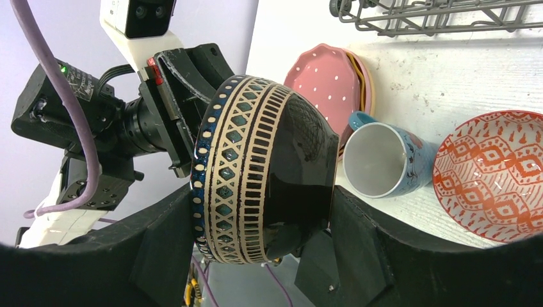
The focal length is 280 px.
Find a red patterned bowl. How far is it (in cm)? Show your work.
Position in the image: (489, 159)
Edges: (487, 114), (487, 238)
Size in pixels = 238 − 114 = 124 px
Physical size ≈ 11.6 cm
Distance from the camera = focal length × physical size ÷ size in pixels = 280 × 11.6 ÷ 124 = 26.2 cm
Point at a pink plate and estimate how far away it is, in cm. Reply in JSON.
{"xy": [321, 77], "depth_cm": 45.2}
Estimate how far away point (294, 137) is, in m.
0.130
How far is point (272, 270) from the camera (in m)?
0.610
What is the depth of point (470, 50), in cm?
32.0
